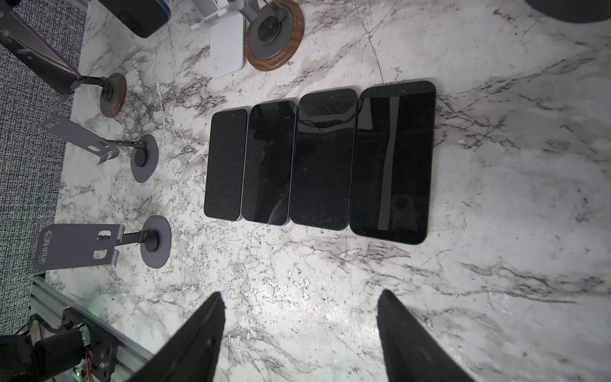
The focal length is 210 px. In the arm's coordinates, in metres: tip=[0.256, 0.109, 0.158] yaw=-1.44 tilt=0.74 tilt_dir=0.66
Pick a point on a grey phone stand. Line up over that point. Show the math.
Grey phone stand: pixel (56, 125)
Going straight down, the gripper lands at: (352, 254)
Error right in the image ≈ -0.386 m
Error up in the image ≈ 0.160 m
Image right, in the arm's axes = (cos(yaw), sin(yaw)) = (cos(-1.44), sin(-1.44)) = (0.130, -0.991)
Image up, in the arm's axes = (-sin(yaw), cos(yaw)) = (0.991, 0.130)
Move = error right × image right + error up × image up = -0.386 × (0.130, -0.991) + 0.160 × (0.991, 0.130) = (0.108, 0.403) m
Target = tip + move = (0.256, 0.109) + (0.108, 0.403) = (0.364, 0.512) m
Length of the move = √(0.108² + 0.403²) = 0.417 m
Lined up before the move (within 0.02 m)? 0.417 ≥ 0.02, so no
